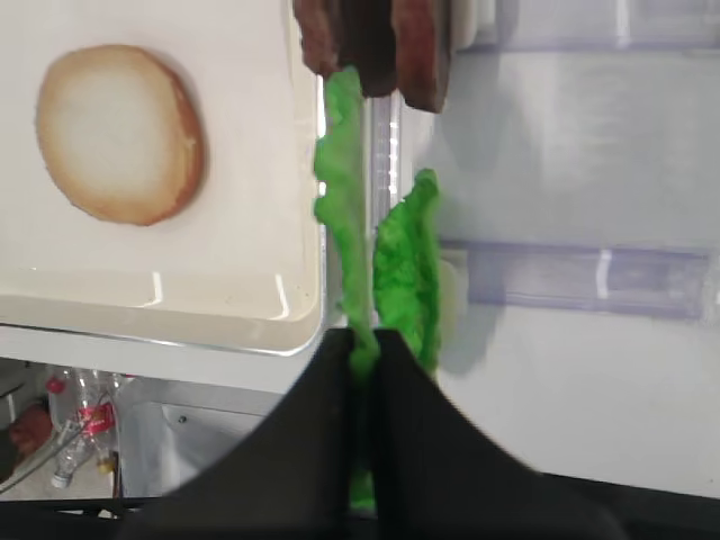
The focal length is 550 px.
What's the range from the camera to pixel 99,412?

41.3 in.

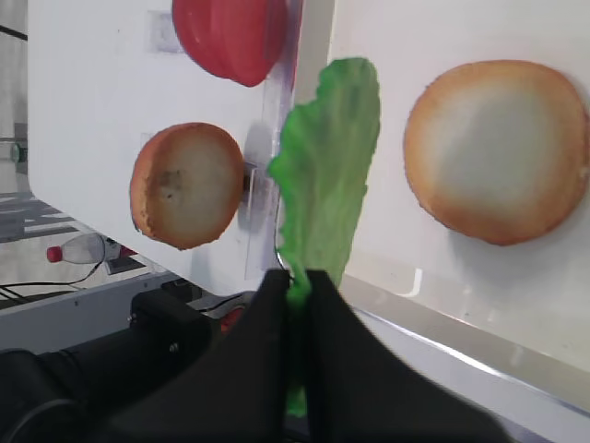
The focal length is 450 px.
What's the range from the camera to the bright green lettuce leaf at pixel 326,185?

5.1 in.

